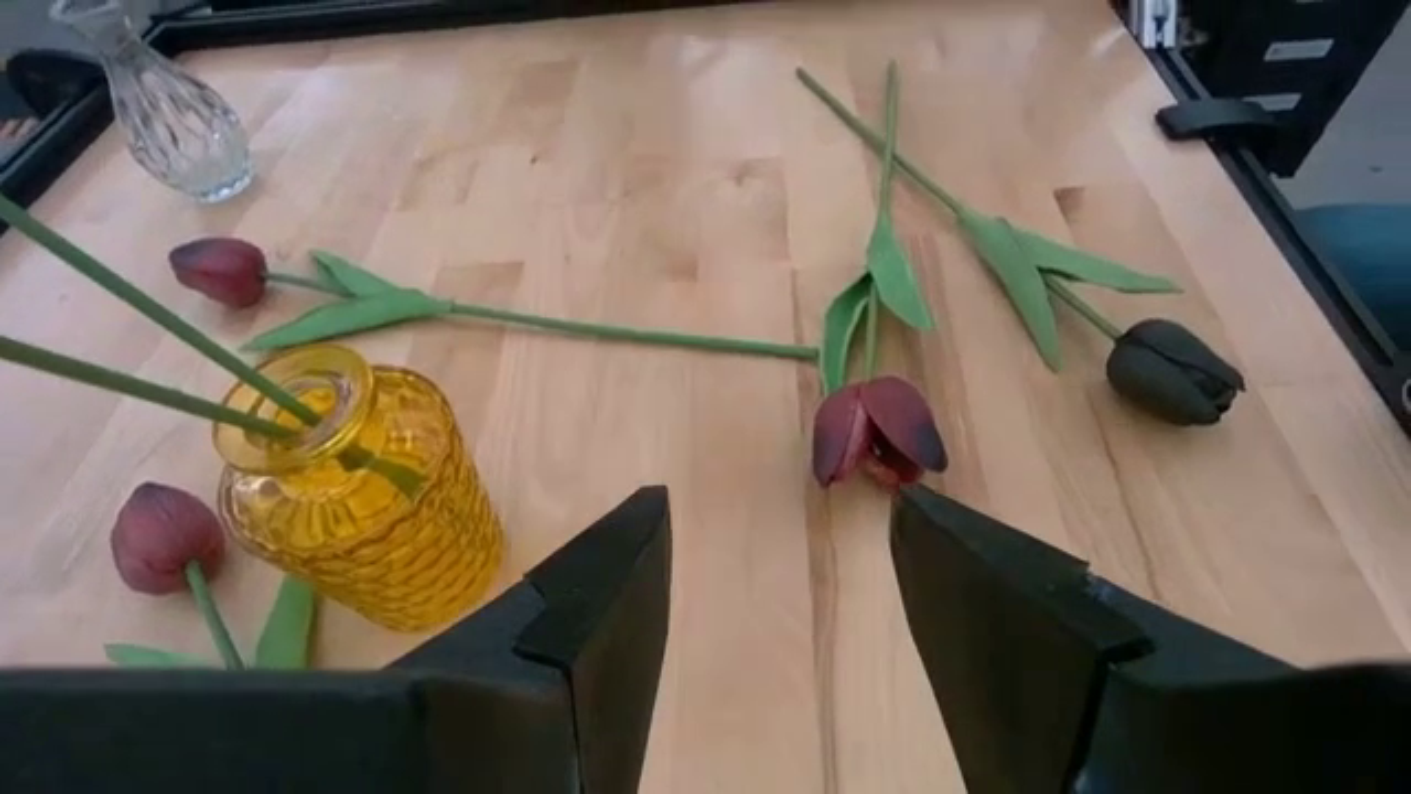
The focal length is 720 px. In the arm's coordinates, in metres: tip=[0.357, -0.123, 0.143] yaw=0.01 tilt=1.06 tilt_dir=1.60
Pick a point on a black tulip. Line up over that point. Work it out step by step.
Black tulip: pixel (1169, 373)
Spot straight below the gripper: (768, 773)
Error right in the image ≈ 0.157 m
Error up in the image ≈ 0.123 m
Image right, in the arm's axes = (cos(yaw), sin(yaw)) = (cos(0.01), sin(0.01)) = (1.000, 0.010)
Image up, in the arm's axes = (-sin(yaw), cos(yaw)) = (-0.010, 1.000)
Move = error right × image right + error up × image up = 0.157 × (1.000, 0.010) + 0.123 × (-0.010, 1.000) = (0.156, 0.125) m
New position = tip + move = (0.357, -0.123) + (0.156, 0.125) = (0.513, 0.002) m
Distance to move = √(0.156² + 0.125²) = 0.200 m
Lined up already (within 0.02 m)? 0.200 ≥ 0.02, so no
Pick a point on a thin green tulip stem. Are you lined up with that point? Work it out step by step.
Thin green tulip stem: pixel (237, 367)
Spot straight below the gripper: (768, 773)
Error right in the image ≈ -0.142 m
Error up in the image ≈ 0.077 m
Image right, in the arm's axes = (cos(yaw), sin(yaw)) = (cos(0.01), sin(0.01)) = (1.000, 0.010)
Image up, in the arm's axes = (-sin(yaw), cos(yaw)) = (-0.010, 1.000)
Move = error right × image right + error up × image up = -0.142 × (1.000, 0.010) + 0.077 × (-0.010, 1.000) = (-0.143, 0.076) m
New position = tip + move = (0.357, -0.123) + (-0.143, 0.076) = (0.214, -0.047) m
Distance to move = √((-0.143)² + 0.076²) = 0.162 m
Lined up (within 0.02 m)? 0.162 ≥ 0.02, so no
